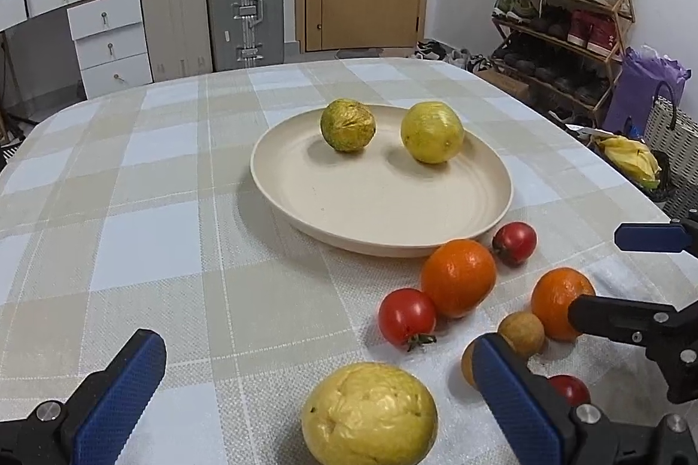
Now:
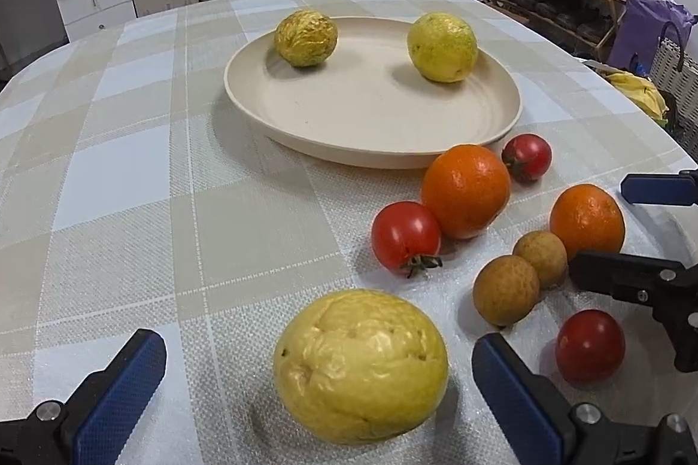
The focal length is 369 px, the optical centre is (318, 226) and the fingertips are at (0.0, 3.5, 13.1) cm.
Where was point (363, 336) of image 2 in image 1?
[374, 398]
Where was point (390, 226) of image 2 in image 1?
[394, 309]
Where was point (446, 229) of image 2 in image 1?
[440, 310]
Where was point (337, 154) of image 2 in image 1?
[350, 244]
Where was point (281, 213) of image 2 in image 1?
[301, 293]
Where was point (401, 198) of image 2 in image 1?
[403, 283]
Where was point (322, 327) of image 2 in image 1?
[343, 391]
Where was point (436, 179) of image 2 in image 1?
[434, 270]
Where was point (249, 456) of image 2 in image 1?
out of view
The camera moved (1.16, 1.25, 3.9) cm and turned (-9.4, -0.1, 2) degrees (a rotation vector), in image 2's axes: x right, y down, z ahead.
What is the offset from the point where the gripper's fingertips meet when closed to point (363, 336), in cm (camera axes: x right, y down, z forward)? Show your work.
Same point in image 1: (374, 398)
Lens distortion: too large to triangulate
Estimated depth ≈ 10.9 cm
Right of the camera ≈ 1.4 cm
Down from the camera ≈ 3.4 cm
Offset = (right, down, depth) - fingertips = (1.4, 3.4, 10.9) - (0.0, 3.5, 13.1) = (1.4, -0.1, -2.2) cm
Would the fingertips close on that exact spot? yes
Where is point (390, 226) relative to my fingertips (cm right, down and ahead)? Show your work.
Same point in image 1: (394, 309)
Lens distortion: too large to triangulate
Estimated depth ≈ 17.5 cm
Right of the camera = (x - centre x) * depth / focal length = (390 - 318) * 17.5 / 369 = 3.4 cm
Down from the camera = (y - centre y) * depth / focal length = (226 - 226) * 17.5 / 369 = 0.0 cm
Offset = (right, down, depth) - fingertips = (3.4, 0.0, 17.5) - (0.0, 3.5, 13.1) = (3.4, -3.5, 4.4) cm
Would the fingertips close on that exact spot? no
